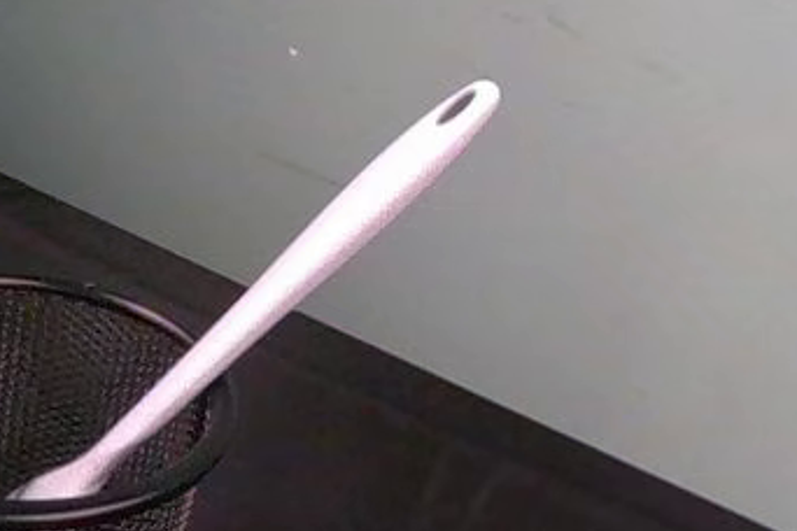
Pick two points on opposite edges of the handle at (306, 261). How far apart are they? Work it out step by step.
Physical span: about 13.2 cm
Endpoints: (89, 464), (494, 86)
Span in the image = sqrt((494 - 89)^2 + (464 - 86)^2) = 554 px
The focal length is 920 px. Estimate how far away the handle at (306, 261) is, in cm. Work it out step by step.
Distance = focal length * physical span / span in the image = 920 * 13.2 / 554 = 21.9 cm
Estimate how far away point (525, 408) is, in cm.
78.8
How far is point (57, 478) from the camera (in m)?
0.22
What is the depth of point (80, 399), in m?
0.25
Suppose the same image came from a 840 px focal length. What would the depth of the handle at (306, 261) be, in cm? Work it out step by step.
Distance = focal length * physical span / span in the image = 840 * 13.2 / 554 = 20.0 cm
